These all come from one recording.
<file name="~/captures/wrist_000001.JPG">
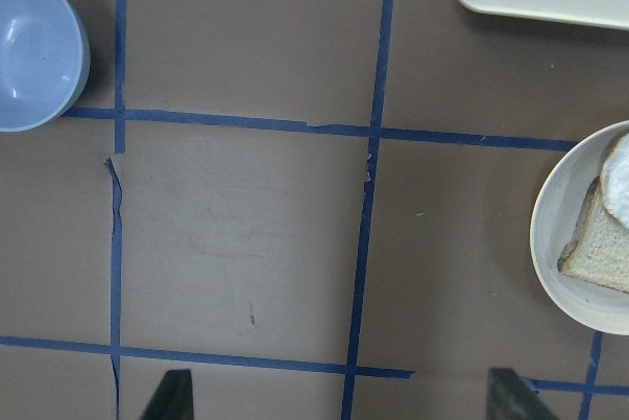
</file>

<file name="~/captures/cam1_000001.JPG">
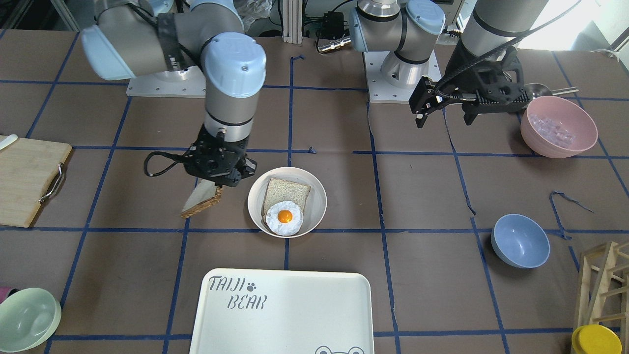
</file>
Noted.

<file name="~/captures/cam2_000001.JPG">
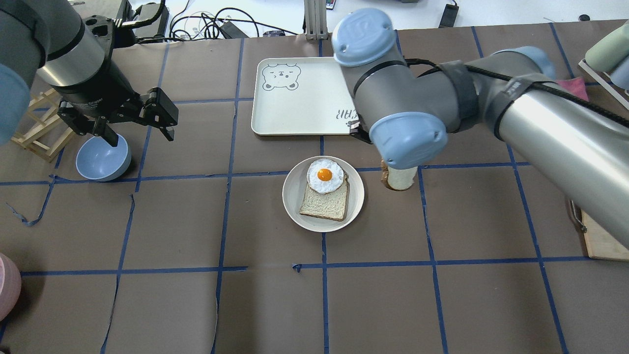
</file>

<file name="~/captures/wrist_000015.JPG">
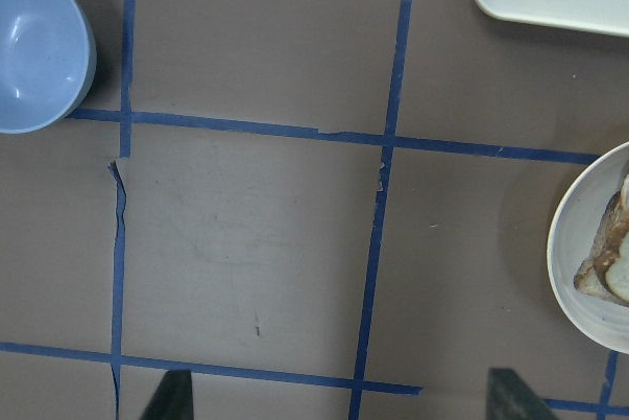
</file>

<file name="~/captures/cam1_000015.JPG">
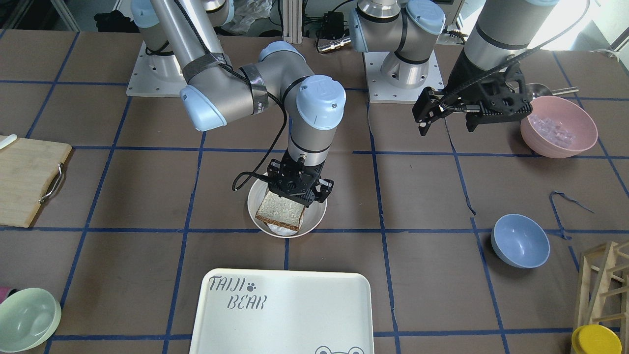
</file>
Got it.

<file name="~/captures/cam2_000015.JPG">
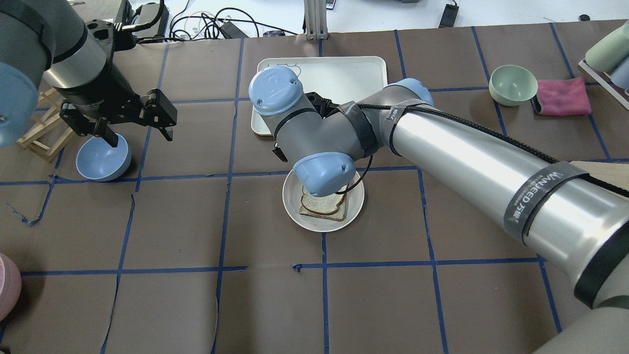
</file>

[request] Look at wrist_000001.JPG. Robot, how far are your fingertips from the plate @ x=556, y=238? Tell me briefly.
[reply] Around 37.5 centimetres, I'd say.
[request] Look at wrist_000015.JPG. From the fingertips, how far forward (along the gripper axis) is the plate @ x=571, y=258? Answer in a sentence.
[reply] The plate @ x=571, y=258 is 28.3 centimetres ahead.
